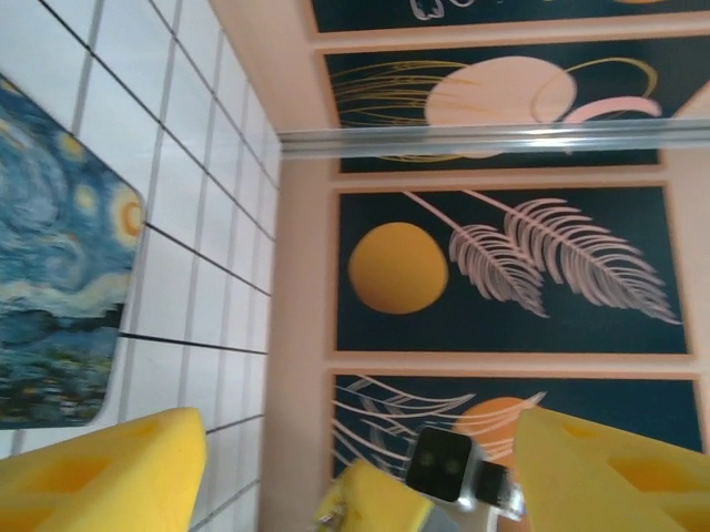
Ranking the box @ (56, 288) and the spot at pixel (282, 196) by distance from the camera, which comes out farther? the spot at pixel (282, 196)
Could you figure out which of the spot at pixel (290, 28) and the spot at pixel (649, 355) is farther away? the spot at pixel (649, 355)
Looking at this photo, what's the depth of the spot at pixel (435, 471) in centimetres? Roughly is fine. 27 cm
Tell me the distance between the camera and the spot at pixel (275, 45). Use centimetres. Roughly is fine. 64 cm
